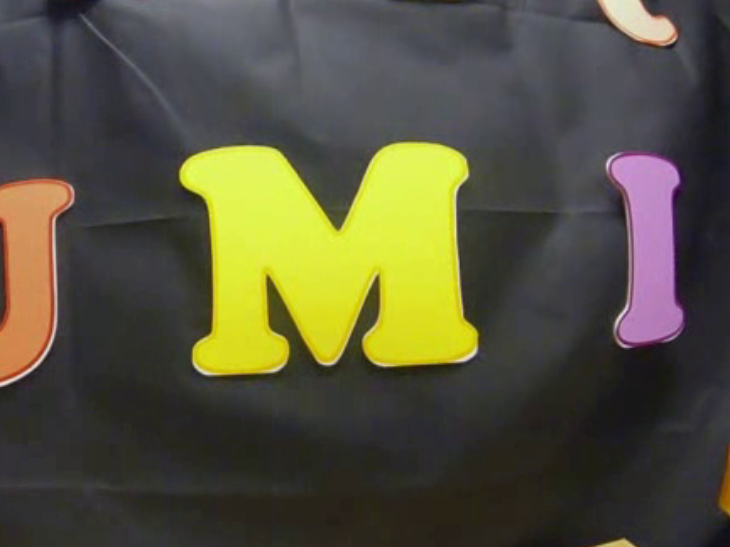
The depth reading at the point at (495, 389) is 63.3 centimetres.
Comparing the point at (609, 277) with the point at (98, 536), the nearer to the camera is the point at (98, 536).
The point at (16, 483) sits 49.9 centimetres from the camera.
